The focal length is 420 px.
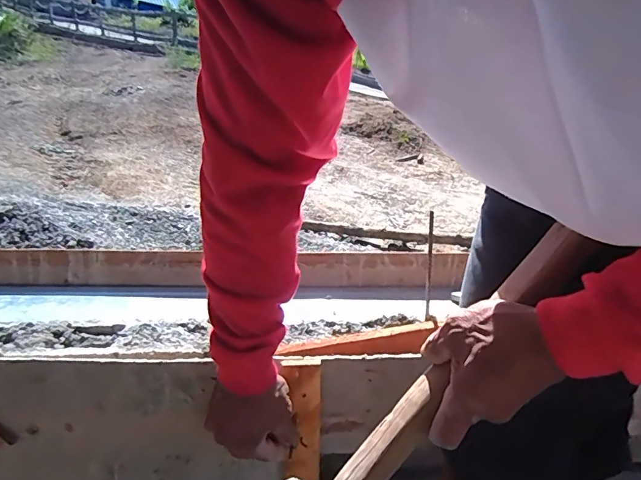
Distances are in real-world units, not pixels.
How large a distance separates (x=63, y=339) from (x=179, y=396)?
247mm

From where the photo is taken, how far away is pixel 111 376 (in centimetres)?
46.0

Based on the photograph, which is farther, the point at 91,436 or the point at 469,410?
the point at 91,436

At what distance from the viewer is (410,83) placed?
23.1 cm

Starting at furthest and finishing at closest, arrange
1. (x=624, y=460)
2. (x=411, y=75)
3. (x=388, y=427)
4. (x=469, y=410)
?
(x=624, y=460), (x=388, y=427), (x=469, y=410), (x=411, y=75)

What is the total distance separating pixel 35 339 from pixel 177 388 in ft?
0.881

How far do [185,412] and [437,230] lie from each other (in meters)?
1.856

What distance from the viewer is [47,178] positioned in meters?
2.322

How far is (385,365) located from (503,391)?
0.668ft

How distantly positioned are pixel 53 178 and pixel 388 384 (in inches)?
97.92

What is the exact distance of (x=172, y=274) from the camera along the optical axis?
0.803 meters

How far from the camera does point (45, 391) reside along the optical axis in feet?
1.512

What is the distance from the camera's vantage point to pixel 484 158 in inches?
9.81

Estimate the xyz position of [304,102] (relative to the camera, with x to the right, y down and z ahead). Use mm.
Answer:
(-10, -85, 253)

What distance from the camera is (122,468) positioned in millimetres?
494

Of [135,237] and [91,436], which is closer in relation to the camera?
[91,436]

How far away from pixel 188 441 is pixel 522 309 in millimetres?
397

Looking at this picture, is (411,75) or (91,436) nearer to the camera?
(411,75)

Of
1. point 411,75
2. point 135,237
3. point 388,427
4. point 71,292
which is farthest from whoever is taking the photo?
point 135,237

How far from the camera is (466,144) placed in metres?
0.249

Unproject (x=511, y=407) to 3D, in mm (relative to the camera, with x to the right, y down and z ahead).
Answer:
(135, 117, 306)

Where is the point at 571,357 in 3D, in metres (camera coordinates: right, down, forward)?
(0.161, 0.075, 0.278)

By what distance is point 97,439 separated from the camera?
18.99 inches
